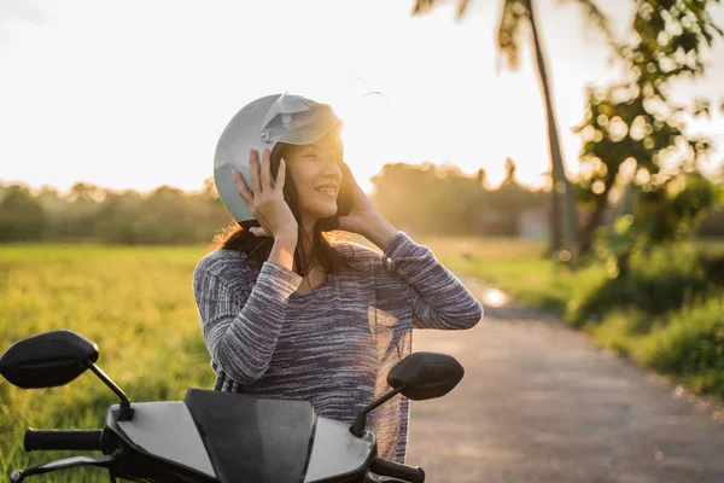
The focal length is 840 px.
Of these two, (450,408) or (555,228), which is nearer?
(450,408)

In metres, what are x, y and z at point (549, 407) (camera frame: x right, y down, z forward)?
(1.70, 1.50, 7.64)

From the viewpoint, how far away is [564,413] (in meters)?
7.38

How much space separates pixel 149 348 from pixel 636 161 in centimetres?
966

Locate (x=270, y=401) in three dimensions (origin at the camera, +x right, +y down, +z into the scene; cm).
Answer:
(-19, 33, 172)

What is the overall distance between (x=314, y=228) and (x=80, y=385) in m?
4.73

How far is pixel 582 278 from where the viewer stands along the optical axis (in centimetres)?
1767

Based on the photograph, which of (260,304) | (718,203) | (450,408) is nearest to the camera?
(260,304)

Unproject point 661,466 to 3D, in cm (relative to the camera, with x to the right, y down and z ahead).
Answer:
(201, 151, 566)

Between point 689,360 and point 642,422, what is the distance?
263 centimetres

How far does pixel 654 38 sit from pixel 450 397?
196 inches

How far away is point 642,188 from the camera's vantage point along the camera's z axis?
1652cm

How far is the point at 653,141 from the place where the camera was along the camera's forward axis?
47.3ft

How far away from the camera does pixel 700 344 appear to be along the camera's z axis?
9.30 metres

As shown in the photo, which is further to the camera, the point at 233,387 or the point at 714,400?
the point at 714,400

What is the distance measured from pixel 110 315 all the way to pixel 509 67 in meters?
15.3

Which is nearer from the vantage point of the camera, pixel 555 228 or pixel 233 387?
pixel 233 387

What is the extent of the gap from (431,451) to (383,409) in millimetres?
3749

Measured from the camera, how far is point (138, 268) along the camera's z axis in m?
29.2

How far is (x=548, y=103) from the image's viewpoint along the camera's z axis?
2284 centimetres

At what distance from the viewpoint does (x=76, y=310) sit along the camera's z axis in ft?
41.0

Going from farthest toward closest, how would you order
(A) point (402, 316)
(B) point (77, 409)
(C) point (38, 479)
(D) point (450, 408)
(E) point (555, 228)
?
1. (E) point (555, 228)
2. (D) point (450, 408)
3. (B) point (77, 409)
4. (C) point (38, 479)
5. (A) point (402, 316)

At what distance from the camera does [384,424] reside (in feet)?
8.09
